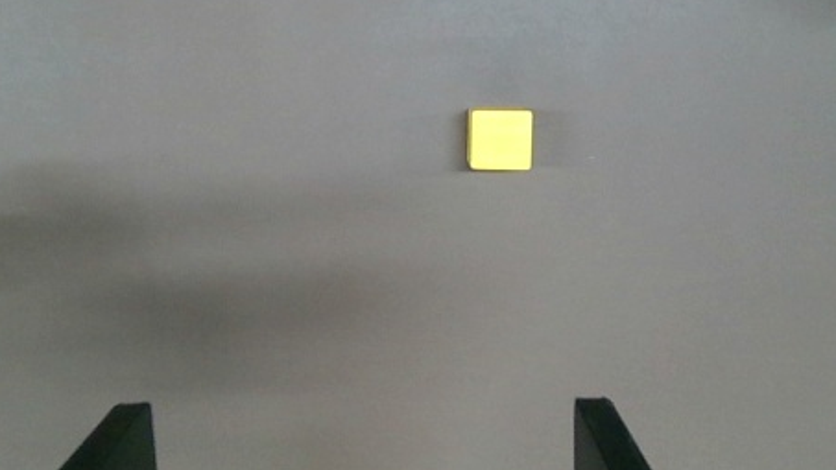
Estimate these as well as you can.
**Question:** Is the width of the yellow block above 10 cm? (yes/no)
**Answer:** no

